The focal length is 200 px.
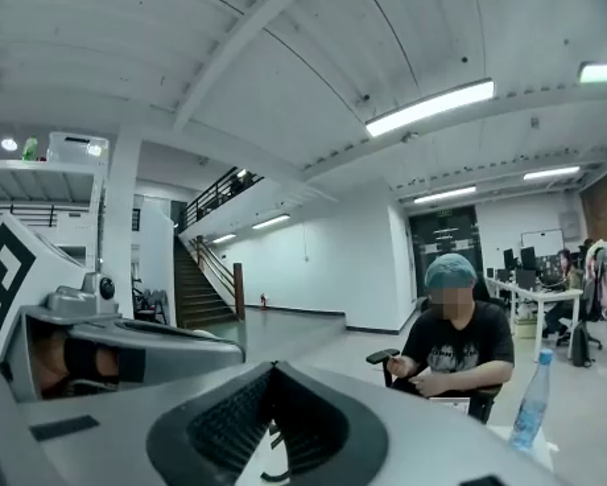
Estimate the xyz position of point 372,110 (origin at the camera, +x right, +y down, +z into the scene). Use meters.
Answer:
(0.792, -1.485, 2.036)

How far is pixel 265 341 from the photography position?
277.6 cm

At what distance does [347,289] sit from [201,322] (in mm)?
3050

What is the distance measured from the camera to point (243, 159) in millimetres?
2380

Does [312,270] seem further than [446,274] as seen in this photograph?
Yes

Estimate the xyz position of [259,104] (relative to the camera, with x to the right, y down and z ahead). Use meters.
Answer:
(-0.418, -1.442, 1.857)

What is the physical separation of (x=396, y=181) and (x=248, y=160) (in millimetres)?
2968

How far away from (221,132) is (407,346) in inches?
106.12

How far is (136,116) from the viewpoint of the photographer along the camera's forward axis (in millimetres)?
1363

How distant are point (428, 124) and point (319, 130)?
130.2 cm

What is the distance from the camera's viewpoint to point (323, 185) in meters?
3.893

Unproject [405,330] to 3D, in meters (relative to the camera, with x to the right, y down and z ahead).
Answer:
(2.016, 1.634, 3.462)

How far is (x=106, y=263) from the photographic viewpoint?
3.454ft

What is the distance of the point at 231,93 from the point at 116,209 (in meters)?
1.477

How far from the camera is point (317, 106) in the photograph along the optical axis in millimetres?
1975

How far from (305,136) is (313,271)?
291.2 cm

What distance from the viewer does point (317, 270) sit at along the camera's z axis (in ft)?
14.740

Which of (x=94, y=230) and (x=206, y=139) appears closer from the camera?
(x=94, y=230)

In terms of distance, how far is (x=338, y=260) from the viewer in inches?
165.37

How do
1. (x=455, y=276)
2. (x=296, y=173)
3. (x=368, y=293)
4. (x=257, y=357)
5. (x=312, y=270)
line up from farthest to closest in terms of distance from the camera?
1. (x=312, y=270)
2. (x=368, y=293)
3. (x=296, y=173)
4. (x=257, y=357)
5. (x=455, y=276)

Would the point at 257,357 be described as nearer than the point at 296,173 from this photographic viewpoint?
Yes

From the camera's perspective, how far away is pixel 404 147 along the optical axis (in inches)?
108.93

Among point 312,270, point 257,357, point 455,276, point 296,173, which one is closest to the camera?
point 455,276
